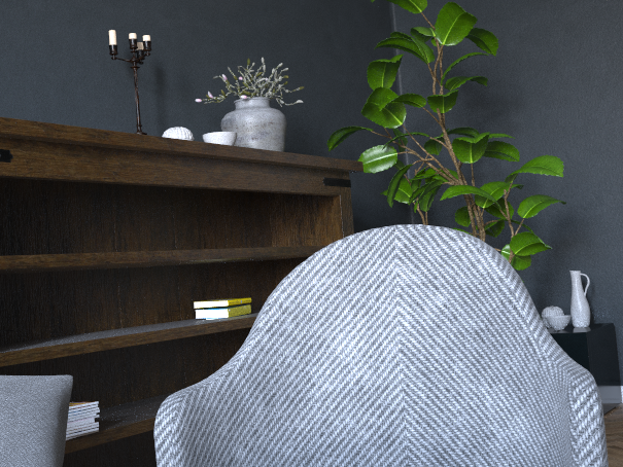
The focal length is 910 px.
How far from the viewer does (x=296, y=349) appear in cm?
155

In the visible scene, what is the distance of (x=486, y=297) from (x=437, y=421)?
8.9 inches

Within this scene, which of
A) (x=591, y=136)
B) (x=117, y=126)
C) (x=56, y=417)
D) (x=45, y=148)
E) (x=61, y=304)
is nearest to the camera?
(x=56, y=417)

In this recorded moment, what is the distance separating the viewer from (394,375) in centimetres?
155

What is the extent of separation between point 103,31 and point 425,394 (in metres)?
2.09

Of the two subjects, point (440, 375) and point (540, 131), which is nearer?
point (440, 375)

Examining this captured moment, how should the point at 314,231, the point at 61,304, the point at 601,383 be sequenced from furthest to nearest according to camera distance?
the point at 601,383 > the point at 314,231 > the point at 61,304

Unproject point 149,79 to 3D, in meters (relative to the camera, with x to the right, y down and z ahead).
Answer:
(-0.59, -0.56, 3.32)

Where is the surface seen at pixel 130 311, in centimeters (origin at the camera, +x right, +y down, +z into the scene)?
(-60, 26, 307)

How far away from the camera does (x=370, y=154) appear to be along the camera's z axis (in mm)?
3879

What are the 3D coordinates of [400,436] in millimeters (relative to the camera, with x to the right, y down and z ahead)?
(149, 341, 1538)

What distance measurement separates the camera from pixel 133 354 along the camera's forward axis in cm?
307

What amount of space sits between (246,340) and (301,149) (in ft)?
8.72

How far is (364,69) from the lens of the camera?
471 cm

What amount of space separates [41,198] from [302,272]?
4.84 ft

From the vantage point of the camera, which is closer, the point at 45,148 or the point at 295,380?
the point at 295,380

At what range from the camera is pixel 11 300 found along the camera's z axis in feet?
8.78

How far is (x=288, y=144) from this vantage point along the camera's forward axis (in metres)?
4.05

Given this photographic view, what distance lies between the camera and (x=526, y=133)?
4636mm

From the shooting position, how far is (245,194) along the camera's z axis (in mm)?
3673

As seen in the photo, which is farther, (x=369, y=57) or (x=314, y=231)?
(x=369, y=57)

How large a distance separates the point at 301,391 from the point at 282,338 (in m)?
0.09

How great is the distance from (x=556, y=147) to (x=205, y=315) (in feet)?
7.31
